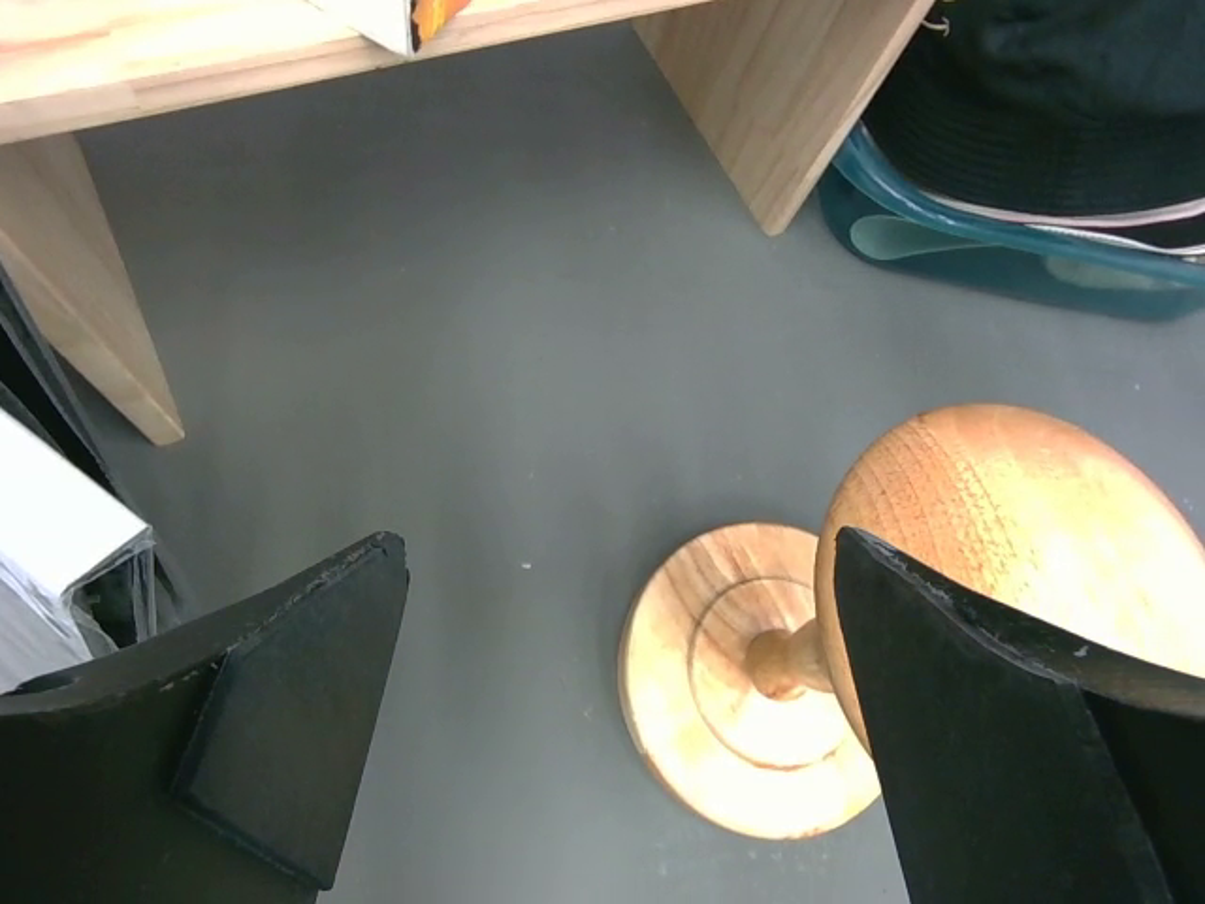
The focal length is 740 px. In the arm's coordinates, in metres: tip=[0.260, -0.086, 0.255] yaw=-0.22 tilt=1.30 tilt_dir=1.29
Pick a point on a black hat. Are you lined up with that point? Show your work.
Black hat: at (1057, 108)
Going straight down, the gripper lands at: (521, 685)
Gap right in the image: about 0.235 m
Gap up in the image: about 0.258 m
Image right, in the arm's axes = (cos(yaw), sin(yaw)) = (cos(-0.22), sin(-0.22)) = (0.976, -0.218)
Image up, in the arm's axes = (-sin(yaw), cos(yaw)) = (0.218, 0.976)
Move = gap right * image right + gap up * image up = 0.235 * (0.976, -0.218) + 0.258 * (0.218, 0.976) = (0.286, 0.201) m
New position = tip + move = (0.260, -0.086) + (0.286, 0.201) = (0.546, 0.115) m
Length of the move = sqrt(0.286^2 + 0.201^2) = 0.350 m
Lined up (within 0.02 m)? 0.350 >= 0.02, so no
